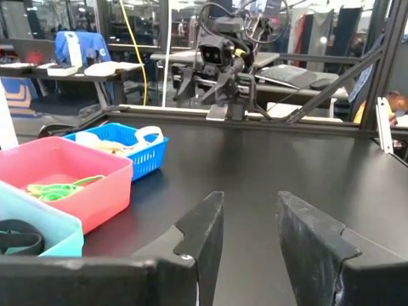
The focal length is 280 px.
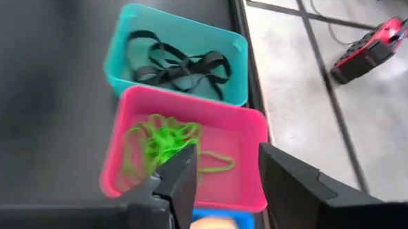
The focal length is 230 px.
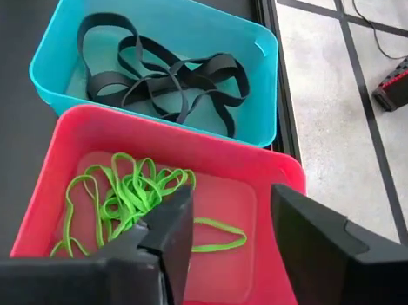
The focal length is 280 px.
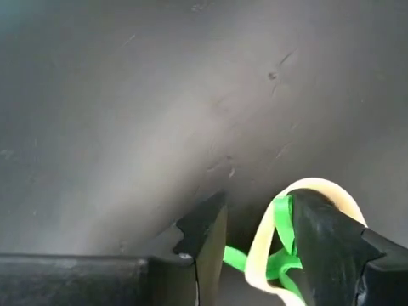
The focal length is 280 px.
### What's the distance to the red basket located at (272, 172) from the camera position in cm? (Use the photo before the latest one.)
24.6

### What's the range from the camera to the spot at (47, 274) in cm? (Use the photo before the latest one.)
3.5

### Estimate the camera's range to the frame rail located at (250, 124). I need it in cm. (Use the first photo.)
74.9

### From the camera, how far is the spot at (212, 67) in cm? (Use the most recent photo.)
14.3

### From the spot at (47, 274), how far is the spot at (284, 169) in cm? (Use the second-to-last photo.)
21.9

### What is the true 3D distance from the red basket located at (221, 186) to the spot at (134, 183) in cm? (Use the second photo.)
11.7

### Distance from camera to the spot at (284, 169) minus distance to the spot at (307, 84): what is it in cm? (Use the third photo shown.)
-125.6

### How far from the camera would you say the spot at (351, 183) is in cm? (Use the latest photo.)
13.6

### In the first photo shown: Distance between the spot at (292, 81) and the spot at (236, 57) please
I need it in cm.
48.2

